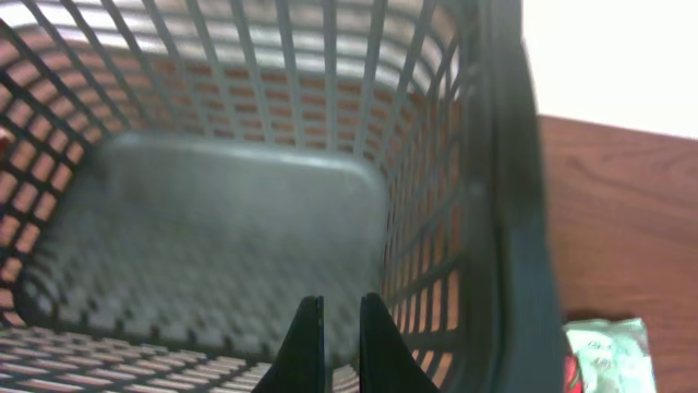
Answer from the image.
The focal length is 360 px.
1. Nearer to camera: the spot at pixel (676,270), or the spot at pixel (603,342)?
spot at pixel (603,342)
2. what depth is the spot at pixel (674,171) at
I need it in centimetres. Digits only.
45.5
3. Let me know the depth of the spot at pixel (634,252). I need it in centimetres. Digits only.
40.9
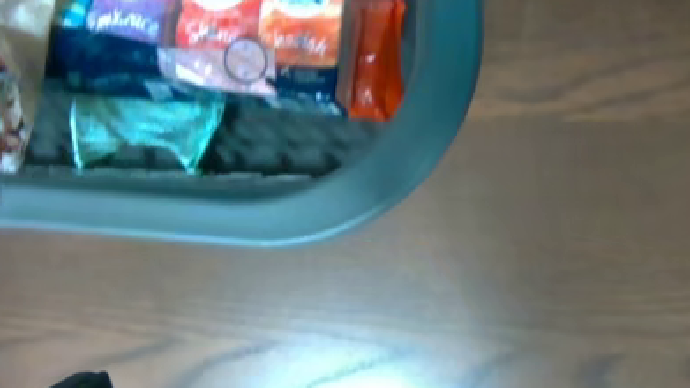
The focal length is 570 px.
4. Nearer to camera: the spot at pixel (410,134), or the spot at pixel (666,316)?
spot at pixel (410,134)
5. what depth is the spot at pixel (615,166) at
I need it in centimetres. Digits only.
42.0
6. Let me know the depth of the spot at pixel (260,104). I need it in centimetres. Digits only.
45.4
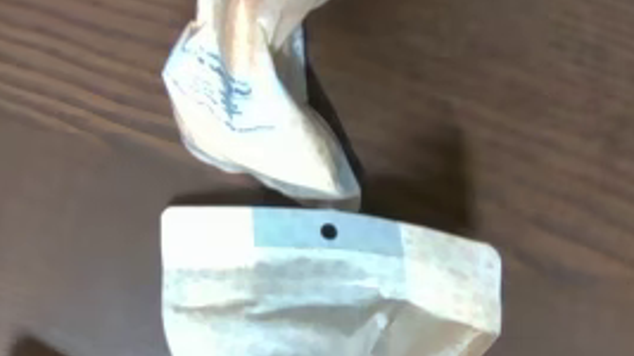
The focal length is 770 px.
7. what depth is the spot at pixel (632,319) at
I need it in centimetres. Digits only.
37.9
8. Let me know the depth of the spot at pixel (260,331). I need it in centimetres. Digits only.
34.1
